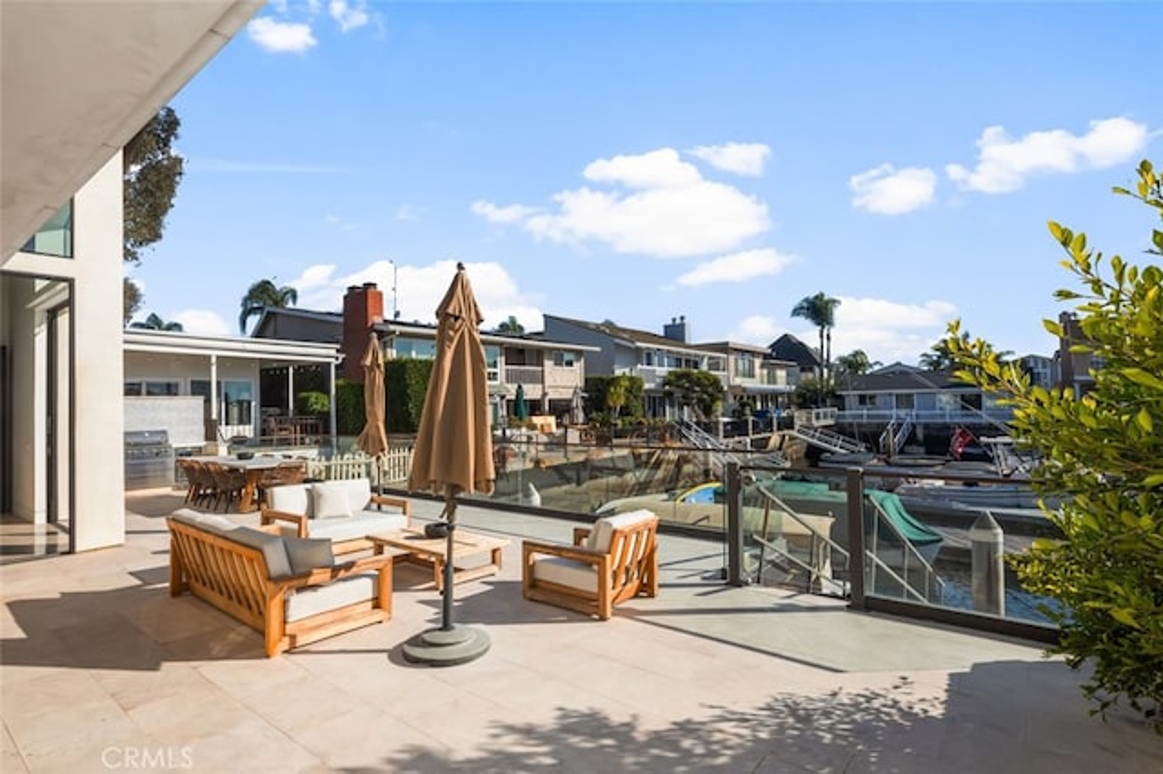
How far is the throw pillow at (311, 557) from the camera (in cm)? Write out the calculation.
Edges: (287, 555), (333, 555)
Real size ≈ 34.7 cm
Apparent size = 333 - 287 = 46 px
Focal length ≈ 590 px
Distance = focal length * real size / apparent size = 590 * 34.7 / 46 = 445.1 cm
